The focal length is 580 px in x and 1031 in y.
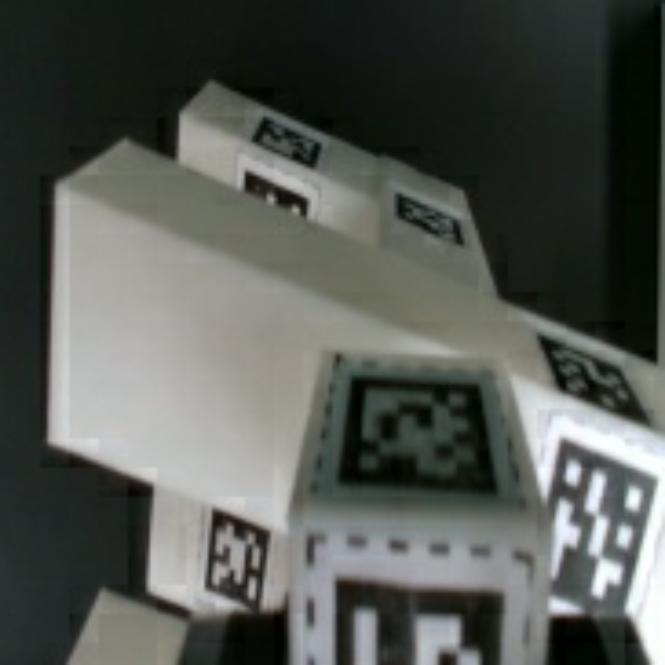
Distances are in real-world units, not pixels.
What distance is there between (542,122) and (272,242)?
0.387ft

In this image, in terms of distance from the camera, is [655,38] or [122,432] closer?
[122,432]

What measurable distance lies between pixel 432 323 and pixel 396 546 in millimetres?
51

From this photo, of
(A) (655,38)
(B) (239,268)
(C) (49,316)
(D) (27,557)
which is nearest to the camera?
(B) (239,268)

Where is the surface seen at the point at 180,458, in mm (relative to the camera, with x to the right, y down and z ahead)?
(-30, 14, 116)

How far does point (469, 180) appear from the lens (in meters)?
0.201

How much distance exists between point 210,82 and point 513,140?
0.341ft

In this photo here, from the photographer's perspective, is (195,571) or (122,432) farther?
(195,571)

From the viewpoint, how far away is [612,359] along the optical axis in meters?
0.132

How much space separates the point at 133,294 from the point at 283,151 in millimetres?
79

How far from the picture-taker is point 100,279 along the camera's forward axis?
0.361 feet

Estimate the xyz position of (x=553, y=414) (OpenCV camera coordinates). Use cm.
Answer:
(4.3, 0.9, 11.0)

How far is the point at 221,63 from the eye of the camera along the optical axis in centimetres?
20.1

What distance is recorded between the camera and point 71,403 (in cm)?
11.5

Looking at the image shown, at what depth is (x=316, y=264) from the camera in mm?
117

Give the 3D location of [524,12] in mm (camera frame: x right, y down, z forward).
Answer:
(63, -60, 189)

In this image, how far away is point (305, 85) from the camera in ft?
0.656

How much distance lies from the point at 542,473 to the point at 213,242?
0.069 meters

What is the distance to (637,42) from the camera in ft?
0.614

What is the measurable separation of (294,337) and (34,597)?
0.193 meters

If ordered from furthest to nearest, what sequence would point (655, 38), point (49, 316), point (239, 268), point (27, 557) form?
point (27, 557) → point (49, 316) → point (655, 38) → point (239, 268)

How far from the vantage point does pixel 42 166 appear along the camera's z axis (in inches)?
8.43

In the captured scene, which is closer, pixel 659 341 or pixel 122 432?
pixel 122 432
